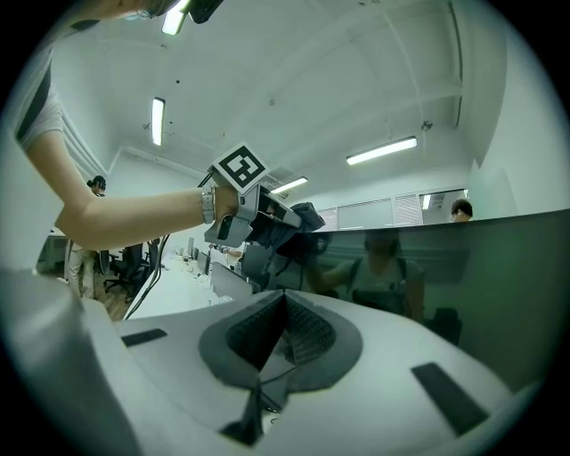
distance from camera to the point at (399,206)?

196.1 cm

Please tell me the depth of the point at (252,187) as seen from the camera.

18.1 cm

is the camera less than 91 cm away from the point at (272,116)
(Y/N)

N

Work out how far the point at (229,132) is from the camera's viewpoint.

240.4 cm

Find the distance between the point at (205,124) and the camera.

212.8 cm

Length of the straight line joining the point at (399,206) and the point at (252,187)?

276.1 cm

